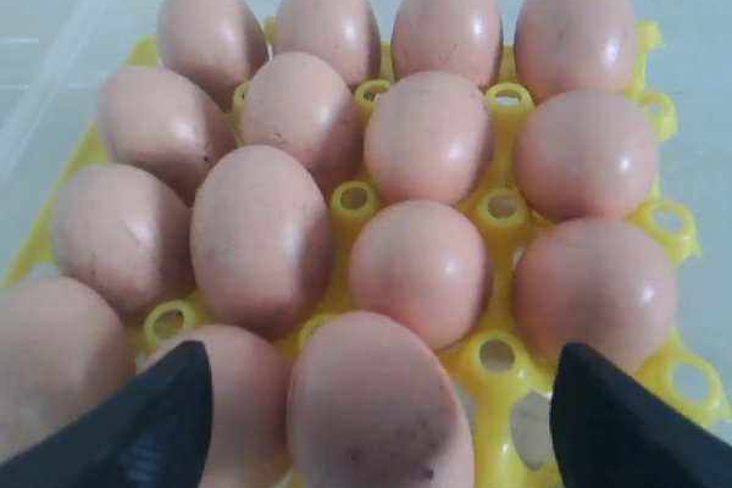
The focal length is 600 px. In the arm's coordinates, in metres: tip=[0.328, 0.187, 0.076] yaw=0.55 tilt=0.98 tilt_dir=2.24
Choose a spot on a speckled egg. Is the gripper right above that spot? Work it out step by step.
Speckled egg: pixel (377, 425)
Spot straight below the gripper: (395, 407)
Error right in the picture ≈ -0.004 m
Error up in the picture ≈ -0.003 m
Picture right, in the arm's axes = (cos(yaw), sin(yaw)) = (cos(0.55), sin(0.55)) = (0.853, 0.523)
Picture up, in the arm's axes = (-sin(yaw), cos(yaw)) = (-0.523, 0.853)
Move = error right · picture right + error up · picture up = -0.004 · (0.853, 0.523) + (-0.003) · (-0.523, 0.853) = (-0.002, -0.005) m
Goal = tip + move = (0.328, 0.187) + (-0.002, -0.005) = (0.326, 0.182) m
Length of the move = √((-0.002)² + (-0.005)²) = 0.005 m
Lined up (within 0.02 m)? 0.005 < 0.02, so yes
